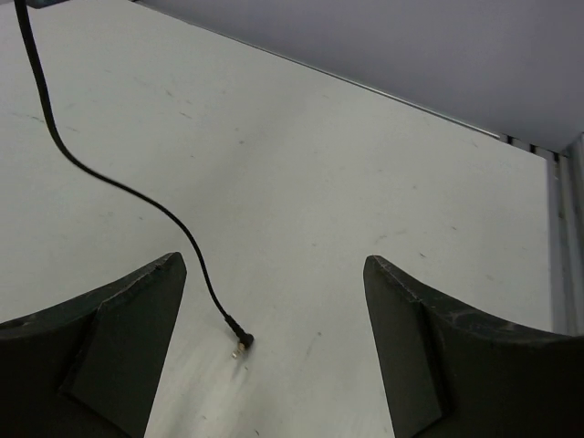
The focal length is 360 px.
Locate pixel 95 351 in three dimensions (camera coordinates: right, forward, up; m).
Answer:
(-0.044, 0.083, -0.030)

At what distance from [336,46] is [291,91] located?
134 millimetres

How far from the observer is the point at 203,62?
44.5 cm

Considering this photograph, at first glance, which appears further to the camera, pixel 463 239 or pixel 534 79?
pixel 534 79

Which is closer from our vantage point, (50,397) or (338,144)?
(50,397)

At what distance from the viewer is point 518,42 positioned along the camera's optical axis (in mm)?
417

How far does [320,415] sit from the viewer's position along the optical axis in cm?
20.4

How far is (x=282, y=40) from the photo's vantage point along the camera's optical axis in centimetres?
53.2

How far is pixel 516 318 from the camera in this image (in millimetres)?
267

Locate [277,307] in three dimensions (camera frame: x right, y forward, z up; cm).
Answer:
(-0.5, 24.5, -5.8)

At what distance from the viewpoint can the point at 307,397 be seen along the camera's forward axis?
209 mm

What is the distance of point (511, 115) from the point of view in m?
0.466

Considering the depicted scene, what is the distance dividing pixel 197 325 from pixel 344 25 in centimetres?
44.0

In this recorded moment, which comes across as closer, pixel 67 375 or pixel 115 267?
pixel 67 375

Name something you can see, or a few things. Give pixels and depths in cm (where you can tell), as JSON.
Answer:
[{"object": "thin black cord", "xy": [100, 178]}, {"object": "plug", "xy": [245, 339], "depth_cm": 22.4}]

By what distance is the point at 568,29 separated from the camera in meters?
0.394

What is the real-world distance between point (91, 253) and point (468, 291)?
282mm

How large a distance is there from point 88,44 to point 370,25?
35.6 centimetres
